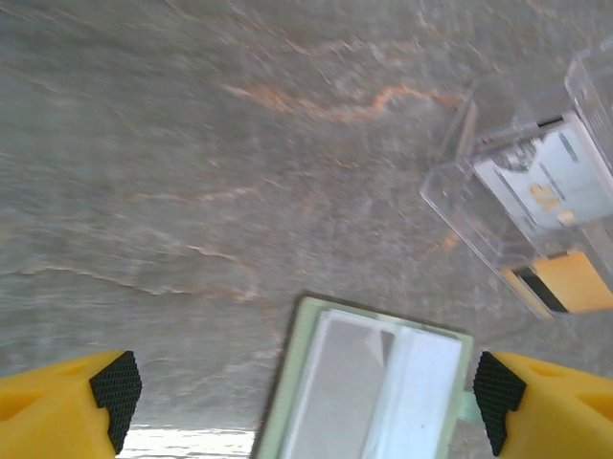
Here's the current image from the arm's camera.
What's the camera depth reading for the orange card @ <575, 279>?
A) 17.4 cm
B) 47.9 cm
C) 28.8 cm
C
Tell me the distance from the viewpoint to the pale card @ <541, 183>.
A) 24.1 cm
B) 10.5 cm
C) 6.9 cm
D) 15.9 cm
A
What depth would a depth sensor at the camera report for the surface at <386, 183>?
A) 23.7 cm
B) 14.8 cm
A
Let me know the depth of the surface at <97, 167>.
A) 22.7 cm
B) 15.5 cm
B
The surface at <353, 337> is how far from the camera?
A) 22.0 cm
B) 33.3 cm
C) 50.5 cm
A
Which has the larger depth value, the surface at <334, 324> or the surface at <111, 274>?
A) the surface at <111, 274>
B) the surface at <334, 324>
B
